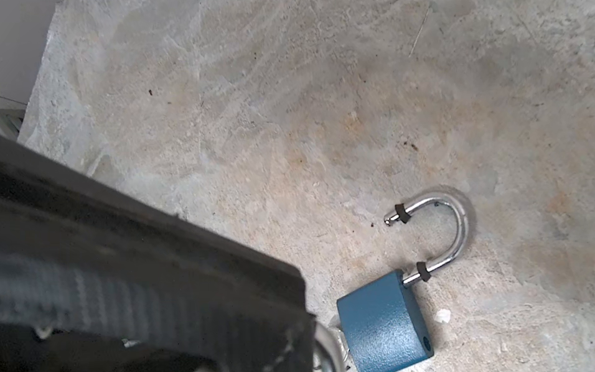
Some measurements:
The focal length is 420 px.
farther from lens, pixel [256, 73] or pixel [590, 231] ... pixel [256, 73]
distance camera to pixel [334, 13] ... 26.1 cm
pixel [470, 347] camera depth ... 18.4 cm
pixel [278, 361] distance from lens ... 6.7 cm
measured depth of pixel [486, 50] ... 20.2 cm
depth to pixel [465, 292] ... 19.0 cm
